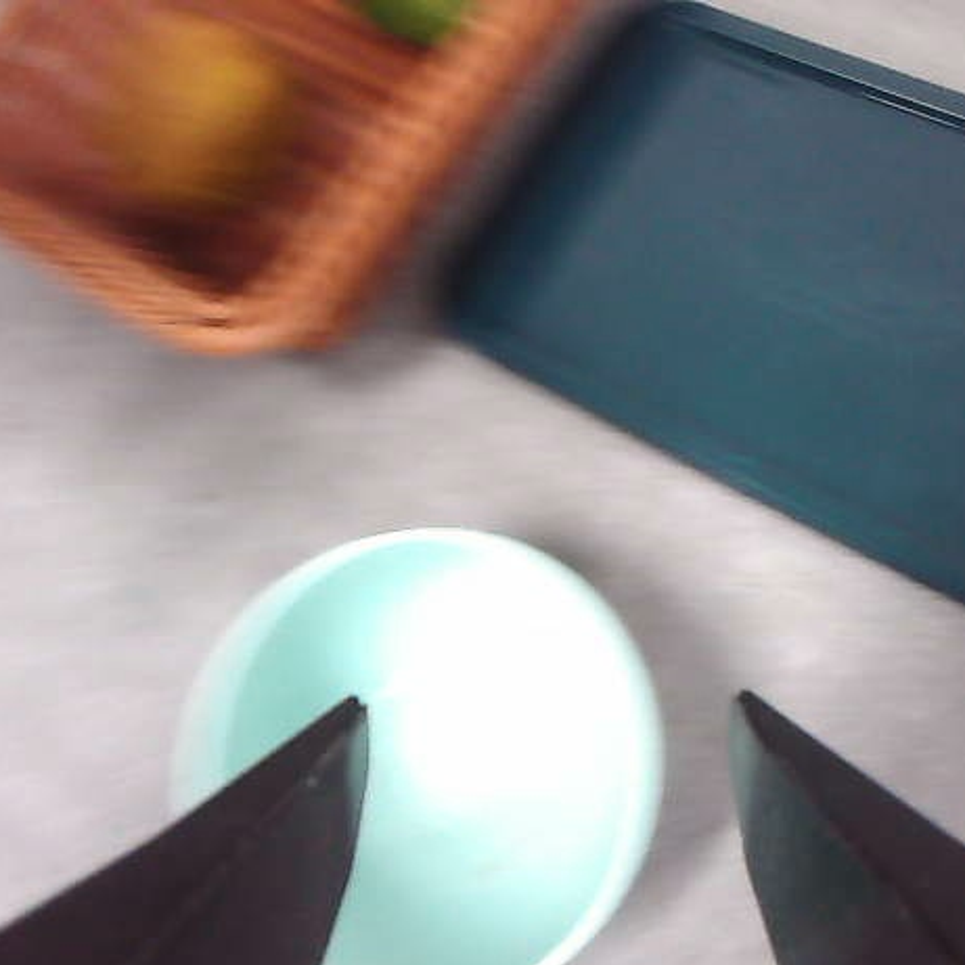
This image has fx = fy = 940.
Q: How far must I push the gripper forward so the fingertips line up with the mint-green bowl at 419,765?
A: ~13.7cm
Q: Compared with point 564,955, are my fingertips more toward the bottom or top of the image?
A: top
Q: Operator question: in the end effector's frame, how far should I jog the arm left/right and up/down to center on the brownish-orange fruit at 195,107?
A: 11.9cm left and 8.0cm up
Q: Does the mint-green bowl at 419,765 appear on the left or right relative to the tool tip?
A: left
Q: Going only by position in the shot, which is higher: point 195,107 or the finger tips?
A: point 195,107
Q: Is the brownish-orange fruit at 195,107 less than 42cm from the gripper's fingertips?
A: yes
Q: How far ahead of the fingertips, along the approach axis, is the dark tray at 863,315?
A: ~20.5cm
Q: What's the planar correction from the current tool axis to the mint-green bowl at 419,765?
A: 3.9cm left and 10.9cm down
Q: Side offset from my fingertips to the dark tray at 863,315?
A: 10.4cm right
